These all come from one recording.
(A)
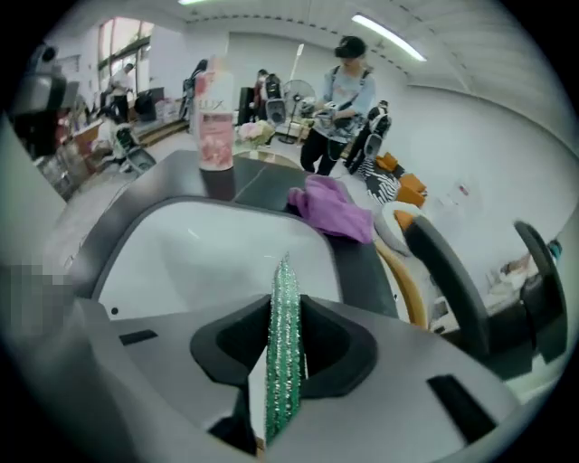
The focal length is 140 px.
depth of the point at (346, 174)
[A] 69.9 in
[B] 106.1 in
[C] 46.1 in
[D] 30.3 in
B
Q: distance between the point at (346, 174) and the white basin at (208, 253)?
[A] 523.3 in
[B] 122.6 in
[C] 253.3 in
B
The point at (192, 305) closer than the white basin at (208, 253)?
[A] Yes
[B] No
A
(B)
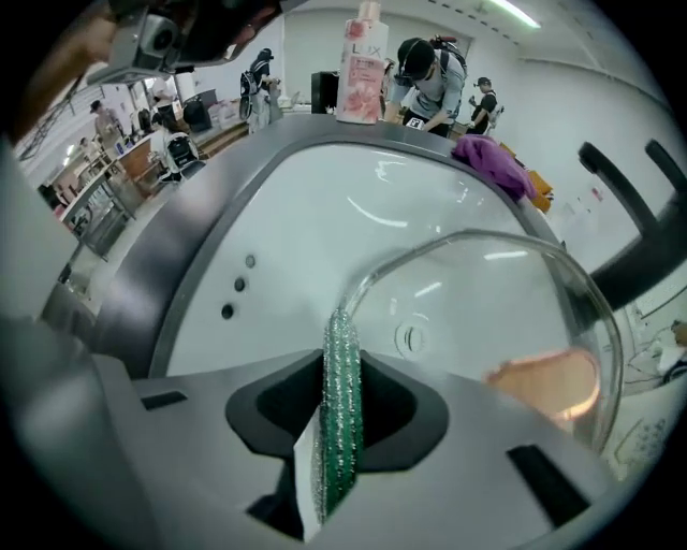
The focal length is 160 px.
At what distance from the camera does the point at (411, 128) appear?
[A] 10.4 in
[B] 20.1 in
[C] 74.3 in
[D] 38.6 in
A
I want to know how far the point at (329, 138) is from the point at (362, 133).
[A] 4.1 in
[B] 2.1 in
B
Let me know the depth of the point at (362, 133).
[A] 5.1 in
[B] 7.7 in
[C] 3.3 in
B
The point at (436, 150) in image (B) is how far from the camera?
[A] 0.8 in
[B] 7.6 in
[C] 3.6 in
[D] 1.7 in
B
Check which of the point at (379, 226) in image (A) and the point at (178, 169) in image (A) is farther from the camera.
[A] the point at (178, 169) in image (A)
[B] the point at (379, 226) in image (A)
B
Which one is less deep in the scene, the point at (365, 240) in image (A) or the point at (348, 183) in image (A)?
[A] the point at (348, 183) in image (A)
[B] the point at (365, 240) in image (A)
B
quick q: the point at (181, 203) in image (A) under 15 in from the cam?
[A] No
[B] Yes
B
